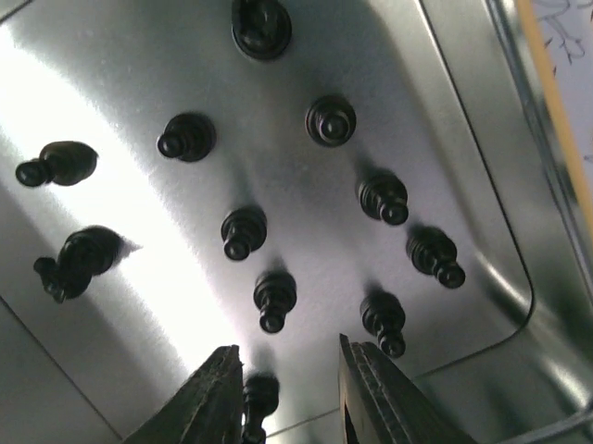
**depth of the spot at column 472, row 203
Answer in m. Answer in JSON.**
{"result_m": 0.138}

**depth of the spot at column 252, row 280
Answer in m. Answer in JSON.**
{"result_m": 0.148}

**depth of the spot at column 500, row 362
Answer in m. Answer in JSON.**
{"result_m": 0.157}

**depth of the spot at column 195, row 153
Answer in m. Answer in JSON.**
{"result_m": 0.126}

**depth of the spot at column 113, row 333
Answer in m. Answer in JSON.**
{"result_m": 0.156}

